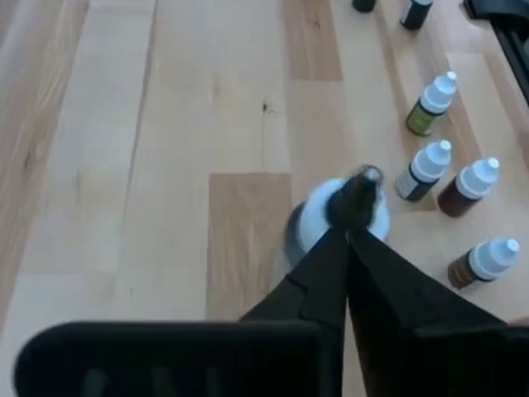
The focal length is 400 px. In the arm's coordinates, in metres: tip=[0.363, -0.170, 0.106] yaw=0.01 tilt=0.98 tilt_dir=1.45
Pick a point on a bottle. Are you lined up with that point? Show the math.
Bottle: pixel (423, 173)
Going straight down, the gripper lands at: (293, 341)
Error right in the picture ≈ 0.064 m
Error up in the picture ≈ 0.080 m
Picture right, in the arm's axes = (cos(yaw), sin(yaw)) = (cos(0.01), sin(0.01)) = (1.000, 0.010)
Picture up, in the arm's axes = (-sin(yaw), cos(yaw)) = (-0.010, 1.000)
Move = error right × picture right + error up × picture up = 0.064 × (1.000, 0.010) + 0.080 × (-0.010, 1.000) = (0.063, 0.081) m
Goal = tip + move = (0.363, -0.170) + (0.063, 0.081) = (0.426, -0.089) m
Length of the move = √(0.063² + 0.081²) = 0.103 m
Lined up (within 0.02 m)? 0.103 ≥ 0.02, so no
